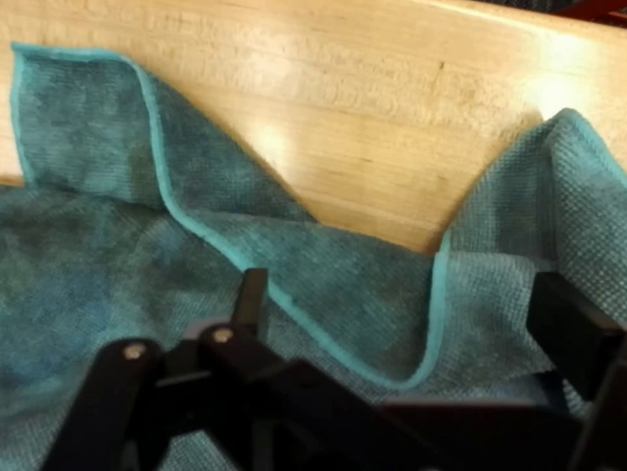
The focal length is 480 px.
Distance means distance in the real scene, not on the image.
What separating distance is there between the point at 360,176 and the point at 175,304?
99mm

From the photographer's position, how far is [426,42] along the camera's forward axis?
0.199 m

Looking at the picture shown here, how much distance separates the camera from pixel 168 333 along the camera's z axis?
207 millimetres

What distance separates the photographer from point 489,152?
206mm

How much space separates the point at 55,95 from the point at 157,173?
0.062 m

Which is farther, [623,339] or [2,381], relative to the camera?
[2,381]

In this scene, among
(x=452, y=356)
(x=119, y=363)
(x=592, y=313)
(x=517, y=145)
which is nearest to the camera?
(x=119, y=363)

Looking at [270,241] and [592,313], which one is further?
[270,241]

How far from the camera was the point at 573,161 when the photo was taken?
0.593 ft

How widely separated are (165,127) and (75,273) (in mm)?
79

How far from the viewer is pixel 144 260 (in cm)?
21.6

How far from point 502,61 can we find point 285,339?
0.144m

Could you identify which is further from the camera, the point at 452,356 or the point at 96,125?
the point at 96,125

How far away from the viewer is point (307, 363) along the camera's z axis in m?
0.096

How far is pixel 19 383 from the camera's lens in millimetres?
223

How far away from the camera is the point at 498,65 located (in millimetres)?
198

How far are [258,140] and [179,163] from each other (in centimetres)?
3.6

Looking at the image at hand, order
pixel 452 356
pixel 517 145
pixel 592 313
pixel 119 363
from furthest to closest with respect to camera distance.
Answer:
pixel 517 145 > pixel 452 356 > pixel 592 313 > pixel 119 363

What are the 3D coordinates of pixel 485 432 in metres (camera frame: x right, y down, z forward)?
(0.031, 0.036, 0.087)

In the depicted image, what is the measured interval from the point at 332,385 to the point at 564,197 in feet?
0.433

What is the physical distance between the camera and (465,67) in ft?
0.654

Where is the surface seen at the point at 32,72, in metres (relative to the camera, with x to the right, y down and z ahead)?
(-0.126, -0.073, 0.215)

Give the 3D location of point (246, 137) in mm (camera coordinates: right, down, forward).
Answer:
(-30, -44, 216)
